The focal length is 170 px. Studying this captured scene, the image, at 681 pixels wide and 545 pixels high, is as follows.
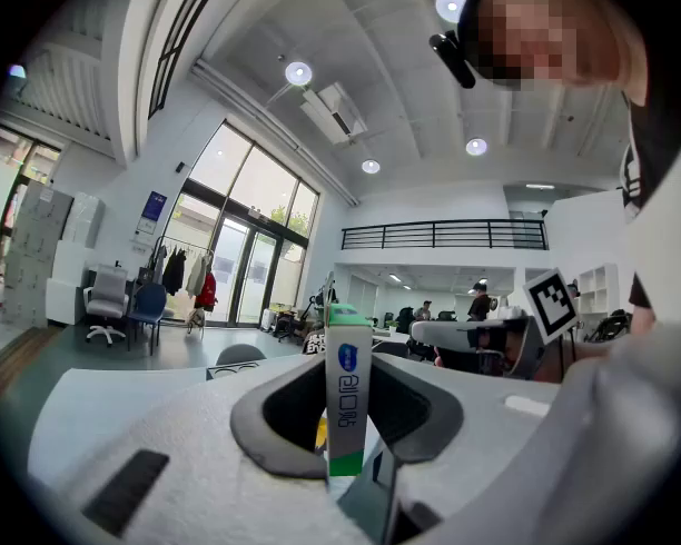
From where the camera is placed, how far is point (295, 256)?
488.7cm

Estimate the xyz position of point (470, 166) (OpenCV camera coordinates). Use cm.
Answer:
(398.9, -329.0, 389.1)

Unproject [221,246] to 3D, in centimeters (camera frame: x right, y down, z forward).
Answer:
(-256.0, -56.4, 319.0)

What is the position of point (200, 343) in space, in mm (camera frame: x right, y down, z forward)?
(-2312, 1172, 2203)

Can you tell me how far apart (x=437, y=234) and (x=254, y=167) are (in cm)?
528.5

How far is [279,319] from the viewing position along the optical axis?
12.224 ft

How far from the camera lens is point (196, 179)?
2.50m

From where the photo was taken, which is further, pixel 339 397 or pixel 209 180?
pixel 209 180

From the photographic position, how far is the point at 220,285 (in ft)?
10.54

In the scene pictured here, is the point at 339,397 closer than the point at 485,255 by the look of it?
Yes

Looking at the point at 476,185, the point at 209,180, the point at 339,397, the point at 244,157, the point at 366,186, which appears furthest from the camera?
the point at 366,186

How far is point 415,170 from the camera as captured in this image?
4865mm

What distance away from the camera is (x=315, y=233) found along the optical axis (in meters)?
5.11

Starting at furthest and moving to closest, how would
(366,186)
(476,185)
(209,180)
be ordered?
(366,186), (476,185), (209,180)

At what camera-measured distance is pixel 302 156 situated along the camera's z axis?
4171 mm

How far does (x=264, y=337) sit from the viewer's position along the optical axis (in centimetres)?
350.2

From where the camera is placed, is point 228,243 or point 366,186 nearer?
point 228,243

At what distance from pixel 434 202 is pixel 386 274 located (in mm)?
3147

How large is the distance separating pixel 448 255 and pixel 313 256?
12.852ft

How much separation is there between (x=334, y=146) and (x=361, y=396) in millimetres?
6187

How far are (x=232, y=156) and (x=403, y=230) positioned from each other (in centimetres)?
510.1

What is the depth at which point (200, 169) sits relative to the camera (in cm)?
252.7

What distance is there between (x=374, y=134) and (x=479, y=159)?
10.432 feet
